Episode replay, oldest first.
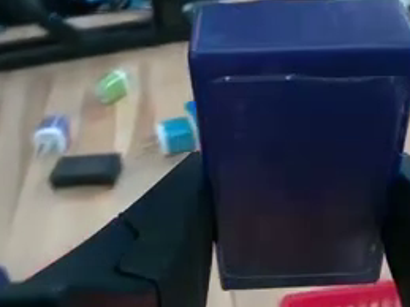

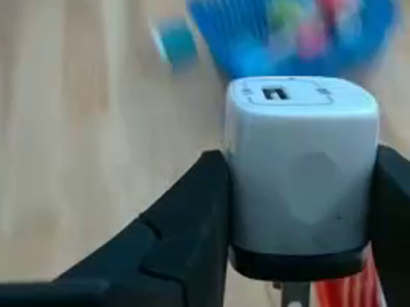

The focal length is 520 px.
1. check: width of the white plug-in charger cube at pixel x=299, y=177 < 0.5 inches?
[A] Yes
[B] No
B
